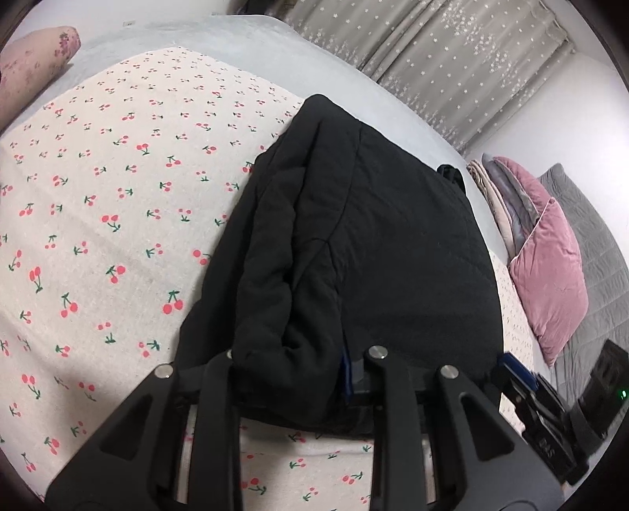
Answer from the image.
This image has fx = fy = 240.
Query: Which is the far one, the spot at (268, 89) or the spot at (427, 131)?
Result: spot at (427, 131)
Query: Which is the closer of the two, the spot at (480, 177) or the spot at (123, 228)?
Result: spot at (123, 228)
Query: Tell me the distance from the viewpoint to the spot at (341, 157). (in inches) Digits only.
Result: 6.4
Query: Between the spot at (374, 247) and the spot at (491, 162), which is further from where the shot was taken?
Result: spot at (491, 162)
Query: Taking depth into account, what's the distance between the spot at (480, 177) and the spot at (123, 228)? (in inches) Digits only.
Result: 52.0
